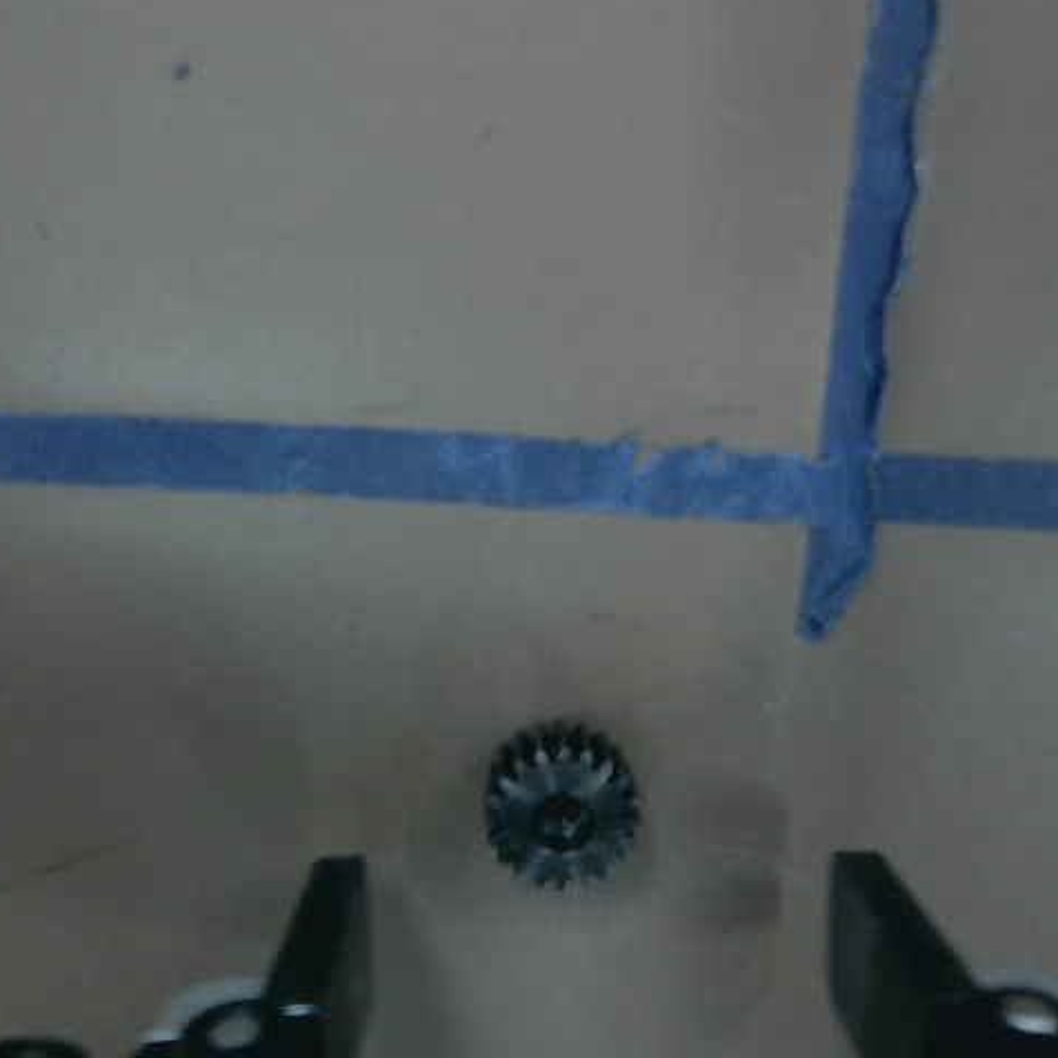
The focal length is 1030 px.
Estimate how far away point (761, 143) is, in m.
0.138
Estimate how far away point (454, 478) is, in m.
0.146
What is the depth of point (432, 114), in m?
0.137
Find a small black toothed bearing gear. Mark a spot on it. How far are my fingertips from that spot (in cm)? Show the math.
Where the fingertips would meet: at (594, 898), depth ≈ 16.0 cm
Small black toothed bearing gear: at (561, 801), depth ≈ 14.8 cm
Ahead = object depth − fingertip depth = 14.8 − 16.0 = -1.2 cm
Right of the fingertips ≈ -0.6 cm
Down from the fingertips ≈ -1.8 cm
Total distance = √(ahead² + right² + down²) = √((-1.2)² + (-0.6)² + (-1.8)²) = 2.2 cm
